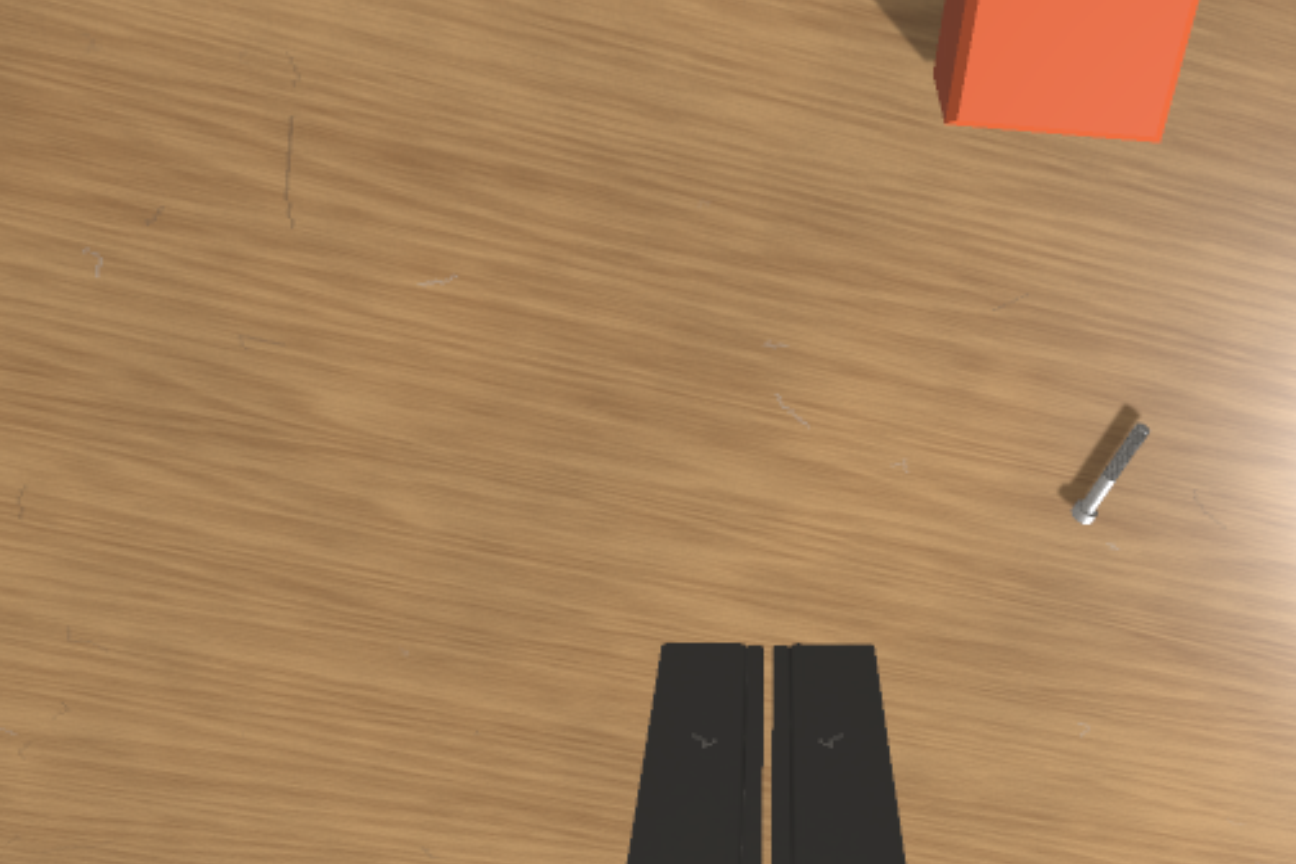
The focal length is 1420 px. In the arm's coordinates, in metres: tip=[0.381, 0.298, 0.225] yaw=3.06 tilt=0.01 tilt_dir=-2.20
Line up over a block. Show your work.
Block: at (1068, 9)
Spot straight below the gripper: (766, 77)
Offset right in the image ≈ 0.042 m
Offset up in the image ≈ 0.019 m
Image right, in the arm's axes = (cos(yaw), sin(yaw)) = (cos(3.06), sin(3.06)) = (-0.997, 0.082)
Image up, in the arm's axes = (-sin(yaw), cos(yaw)) = (-0.082, -0.997)
Move = offset right · image right + offset up · image up = 0.042 · (-0.997, 0.082) + 0.019 · (-0.082, -0.997) = (-0.043, -0.015) m
New position = tip + move = (0.381, 0.298) + (-0.043, -0.015) = (0.338, 0.283) m
Distance to move = √((-0.043)² + (-0.015)²) = 0.046 m
Already lined up (within 0.02 m)? 0.046 ≥ 0.02, so no
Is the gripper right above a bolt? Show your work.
Bolt: at (1109, 477)
Spot straight below the gripper: (766, 77)
Offset right in the image ≈ 0.065 m
Offset up in the image ≈ -0.078 m
Image right, in the arm's axes = (cos(yaw), sin(yaw)) = (cos(3.06), sin(3.06)) = (-0.997, 0.082)
Image up, in the arm's axes = (-sin(yaw), cos(yaw)) = (-0.082, -0.997)
Move = offset right · image right + offset up · image up = 0.065 · (-0.997, 0.082) + (-0.078) · (-0.082, -0.997) = (-0.058, 0.083) m
New position = tip + move = (0.381, 0.298) + (-0.058, 0.083) = (0.323, 0.381) m
Distance to move = √((-0.058)² + 0.083²) = 0.101 m
Lined up (within 0.02 m)? 0.101 ≥ 0.02, so no
